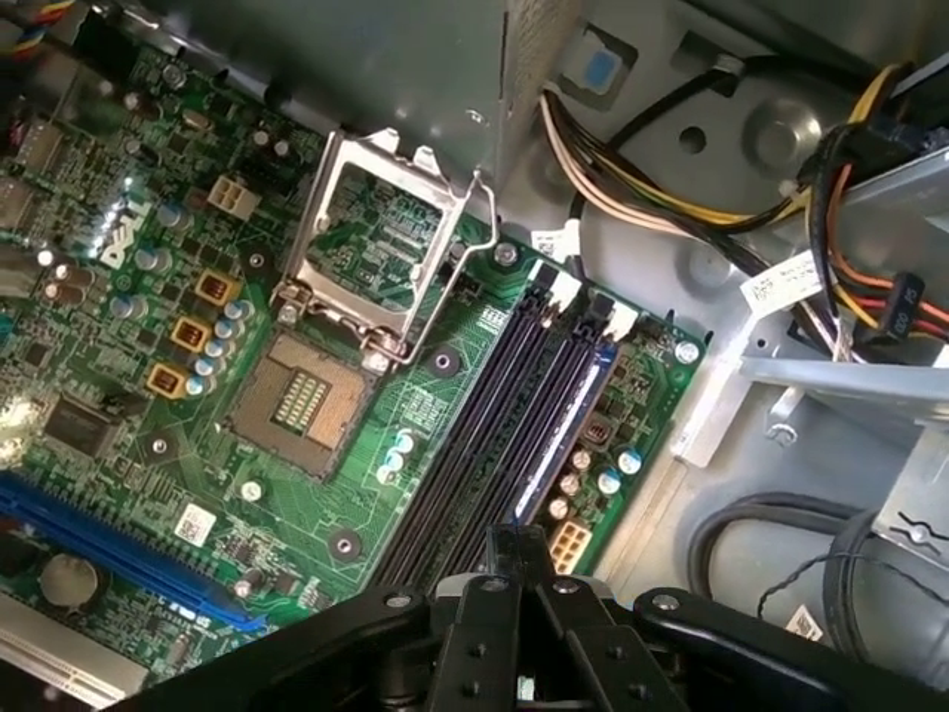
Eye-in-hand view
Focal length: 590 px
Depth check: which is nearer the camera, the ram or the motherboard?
The nearer one is the ram.

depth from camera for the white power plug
I'd estimate 19.7 cm.

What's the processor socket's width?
roughly 4.1 cm

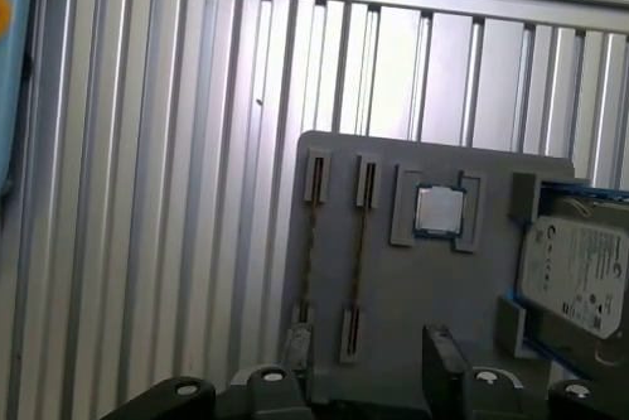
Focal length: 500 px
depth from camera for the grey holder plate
I'd estimate 36.8 cm.

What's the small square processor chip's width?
roughly 3.3 cm

